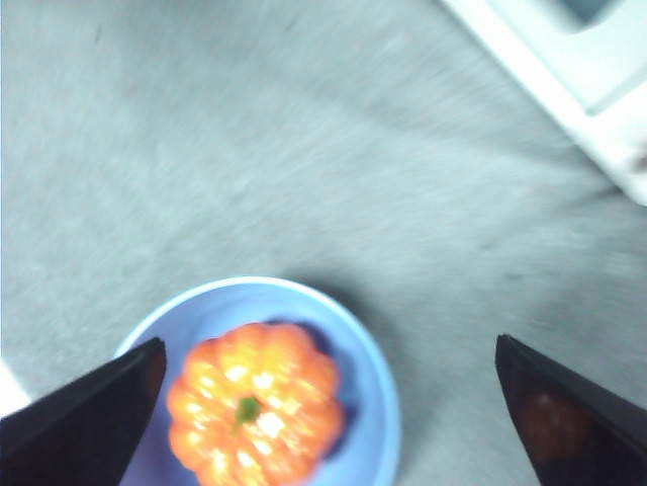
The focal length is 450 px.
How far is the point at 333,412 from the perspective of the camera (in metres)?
0.213

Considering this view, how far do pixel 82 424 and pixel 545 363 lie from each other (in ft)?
0.318

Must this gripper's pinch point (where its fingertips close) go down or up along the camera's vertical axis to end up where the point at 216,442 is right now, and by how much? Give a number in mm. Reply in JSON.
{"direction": "down", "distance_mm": 57}

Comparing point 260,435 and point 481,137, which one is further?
point 481,137

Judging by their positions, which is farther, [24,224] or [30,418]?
[24,224]

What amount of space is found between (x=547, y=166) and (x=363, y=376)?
0.572ft

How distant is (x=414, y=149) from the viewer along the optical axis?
283 mm

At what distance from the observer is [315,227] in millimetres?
273

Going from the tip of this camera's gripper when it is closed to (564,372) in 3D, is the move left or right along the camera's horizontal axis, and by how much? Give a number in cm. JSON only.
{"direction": "right", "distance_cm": 4.9}

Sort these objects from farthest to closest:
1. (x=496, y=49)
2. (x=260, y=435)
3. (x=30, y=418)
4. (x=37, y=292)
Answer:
(x=496, y=49) → (x=37, y=292) → (x=260, y=435) → (x=30, y=418)

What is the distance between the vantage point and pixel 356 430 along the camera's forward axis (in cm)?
23.3

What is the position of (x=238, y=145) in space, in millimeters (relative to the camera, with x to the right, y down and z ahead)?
(-57, -59, 278)

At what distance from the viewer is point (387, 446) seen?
203 millimetres

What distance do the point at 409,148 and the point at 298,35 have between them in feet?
0.330

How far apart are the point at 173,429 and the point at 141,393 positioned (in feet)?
0.355

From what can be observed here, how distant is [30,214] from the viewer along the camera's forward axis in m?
0.265

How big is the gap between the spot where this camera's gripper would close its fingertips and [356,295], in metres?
0.145

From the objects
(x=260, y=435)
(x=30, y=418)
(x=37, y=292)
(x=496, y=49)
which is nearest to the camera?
(x=30, y=418)

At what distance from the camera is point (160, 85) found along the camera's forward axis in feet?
0.921

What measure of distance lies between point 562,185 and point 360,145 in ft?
0.419

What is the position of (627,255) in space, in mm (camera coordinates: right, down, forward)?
(180, 9, 279)

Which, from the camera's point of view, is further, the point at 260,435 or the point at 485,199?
the point at 485,199

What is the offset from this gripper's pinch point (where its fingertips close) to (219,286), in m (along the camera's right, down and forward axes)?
(-0.053, -0.009, 0.089)

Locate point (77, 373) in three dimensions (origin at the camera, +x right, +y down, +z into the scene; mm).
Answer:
(-140, 72, 253)

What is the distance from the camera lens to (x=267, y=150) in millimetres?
278

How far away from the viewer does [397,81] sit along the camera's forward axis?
0.289 m
